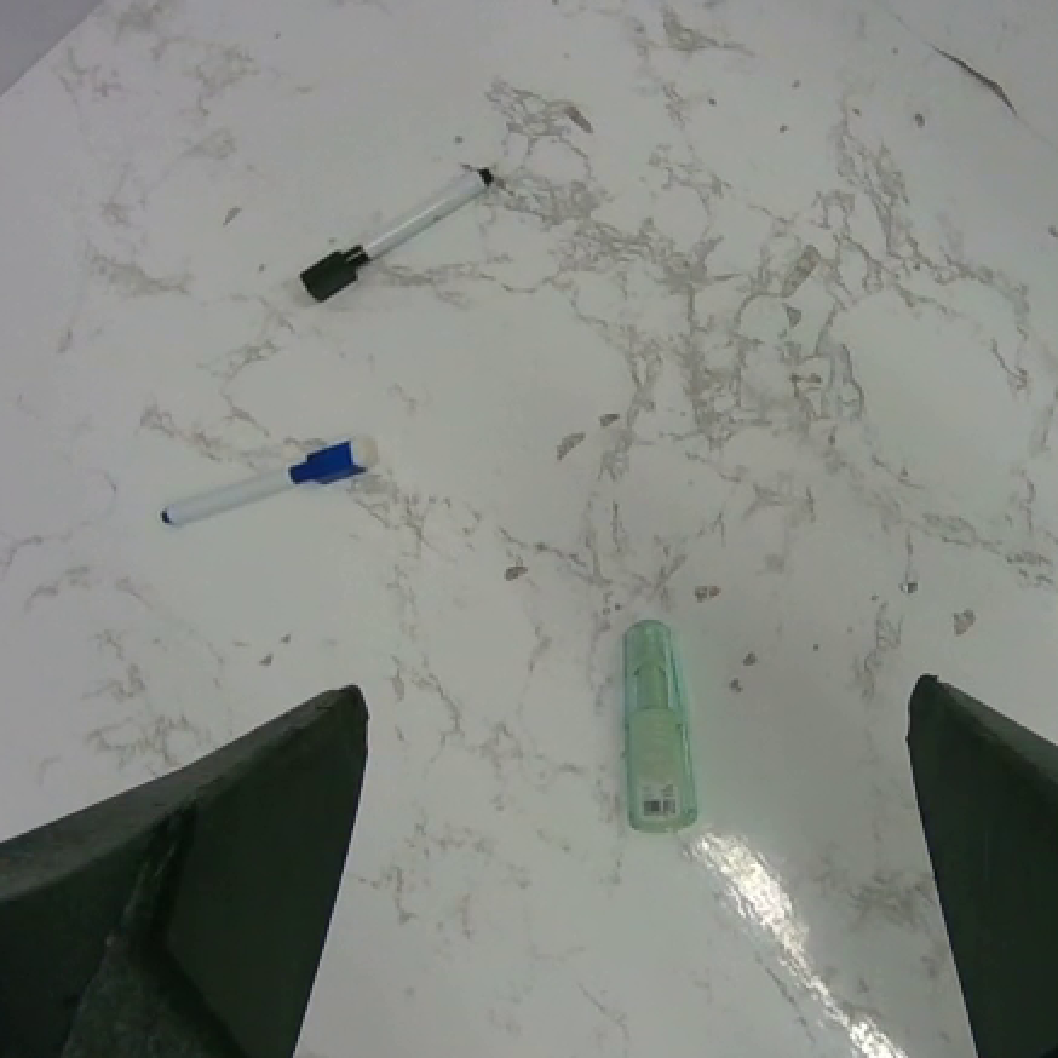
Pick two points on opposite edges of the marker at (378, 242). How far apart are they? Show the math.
Physical span ≈ 10.4 cm
Edge pixels: (307, 290), (489, 169)
Span in the image = √((489 − 307)² + (290 − 169)²) = 219 px
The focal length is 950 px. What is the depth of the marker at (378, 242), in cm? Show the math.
Depth = focal length × physical span ÷ span in the image = 950 × 10.4 ÷ 219 = 45.1 cm
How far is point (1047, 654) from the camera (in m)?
0.369
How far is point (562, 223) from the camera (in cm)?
44.5
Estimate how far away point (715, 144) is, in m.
0.436
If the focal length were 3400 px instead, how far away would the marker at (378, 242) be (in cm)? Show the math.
Depth = focal length × physical span ÷ span in the image = 3400 × 10.4 ÷ 219 = 161.5 cm
